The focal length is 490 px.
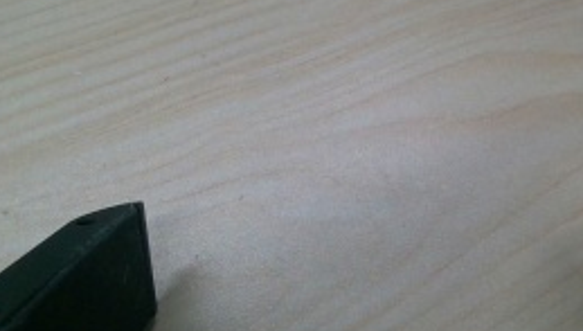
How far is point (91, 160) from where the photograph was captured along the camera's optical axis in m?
0.12

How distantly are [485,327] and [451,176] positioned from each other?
34mm

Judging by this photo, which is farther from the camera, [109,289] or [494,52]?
[494,52]

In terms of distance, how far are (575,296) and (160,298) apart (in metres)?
0.08

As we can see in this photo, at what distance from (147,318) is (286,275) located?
28mm

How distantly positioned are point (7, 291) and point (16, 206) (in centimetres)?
6.1

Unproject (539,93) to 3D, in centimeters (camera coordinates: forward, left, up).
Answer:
(11.6, -6.1, 1.8)

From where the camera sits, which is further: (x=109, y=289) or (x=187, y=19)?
(x=187, y=19)

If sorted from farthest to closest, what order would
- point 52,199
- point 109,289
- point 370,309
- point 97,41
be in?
point 97,41 > point 52,199 > point 370,309 > point 109,289

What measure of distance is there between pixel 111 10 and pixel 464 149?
0.339 ft

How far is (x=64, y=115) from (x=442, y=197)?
3.68 inches

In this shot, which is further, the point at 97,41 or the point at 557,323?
the point at 97,41

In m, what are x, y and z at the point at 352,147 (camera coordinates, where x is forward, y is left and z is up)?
(0.114, -0.014, 0.004)

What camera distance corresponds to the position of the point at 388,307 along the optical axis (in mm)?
95

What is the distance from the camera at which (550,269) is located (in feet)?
0.31

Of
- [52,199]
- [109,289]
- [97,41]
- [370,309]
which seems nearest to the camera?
[109,289]

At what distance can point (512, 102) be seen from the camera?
0.12m

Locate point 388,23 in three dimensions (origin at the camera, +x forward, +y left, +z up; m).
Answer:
(0.132, -0.026, 0.038)

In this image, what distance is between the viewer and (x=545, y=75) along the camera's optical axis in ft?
0.39

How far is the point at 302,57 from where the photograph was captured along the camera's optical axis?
0.13m

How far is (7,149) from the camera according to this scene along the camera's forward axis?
12.4cm

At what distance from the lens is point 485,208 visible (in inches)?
4.04

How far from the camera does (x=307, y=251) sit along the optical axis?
0.337 ft
